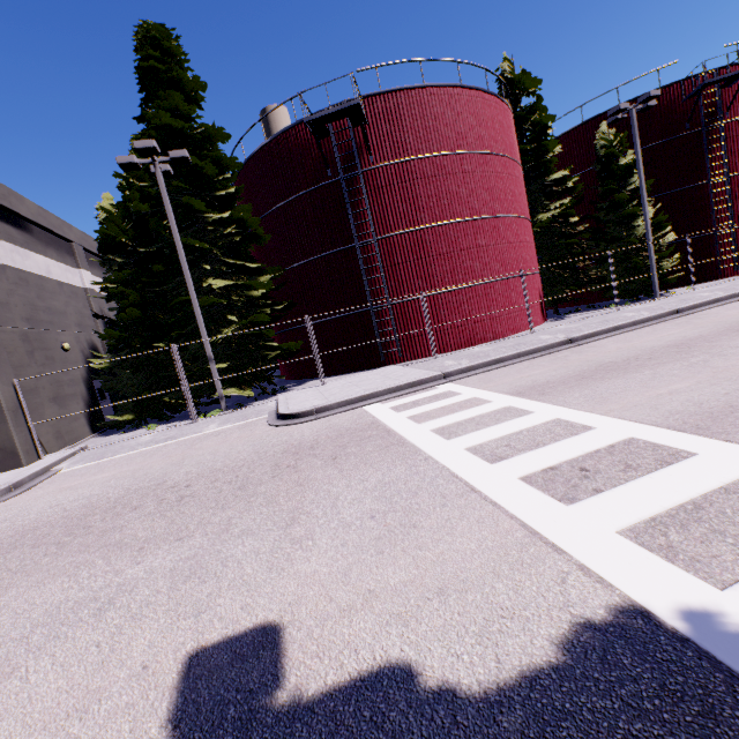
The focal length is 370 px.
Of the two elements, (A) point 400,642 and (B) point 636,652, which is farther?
(A) point 400,642

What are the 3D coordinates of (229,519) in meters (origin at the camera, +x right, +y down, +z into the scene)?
(-2.08, 2.22, 5.48)

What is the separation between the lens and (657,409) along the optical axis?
5875mm

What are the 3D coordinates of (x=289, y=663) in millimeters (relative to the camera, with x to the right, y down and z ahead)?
(-603, 2207, 2775)

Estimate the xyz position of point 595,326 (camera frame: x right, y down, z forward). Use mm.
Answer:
(10052, -1928, 16453)

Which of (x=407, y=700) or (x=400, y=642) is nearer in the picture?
(x=407, y=700)

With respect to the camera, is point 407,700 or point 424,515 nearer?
point 407,700

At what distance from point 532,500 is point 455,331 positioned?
14.5m

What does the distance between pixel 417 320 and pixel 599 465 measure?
13800mm

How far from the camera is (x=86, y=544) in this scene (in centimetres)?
575

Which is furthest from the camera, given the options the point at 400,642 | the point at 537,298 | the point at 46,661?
the point at 537,298

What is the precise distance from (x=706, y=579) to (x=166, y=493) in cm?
793

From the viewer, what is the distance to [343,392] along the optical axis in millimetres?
12750

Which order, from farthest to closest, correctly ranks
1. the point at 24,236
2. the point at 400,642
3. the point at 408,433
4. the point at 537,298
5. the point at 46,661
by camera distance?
1. the point at 537,298
2. the point at 24,236
3. the point at 408,433
4. the point at 46,661
5. the point at 400,642

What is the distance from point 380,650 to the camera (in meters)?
2.71

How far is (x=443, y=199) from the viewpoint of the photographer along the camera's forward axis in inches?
689

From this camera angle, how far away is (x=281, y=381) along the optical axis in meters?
22.8

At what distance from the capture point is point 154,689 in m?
2.81

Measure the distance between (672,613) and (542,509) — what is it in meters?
1.49

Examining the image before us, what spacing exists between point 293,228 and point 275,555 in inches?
692

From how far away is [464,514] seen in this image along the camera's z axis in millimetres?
4195

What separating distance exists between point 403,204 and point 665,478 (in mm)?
16040

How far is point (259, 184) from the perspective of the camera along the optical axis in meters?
19.6
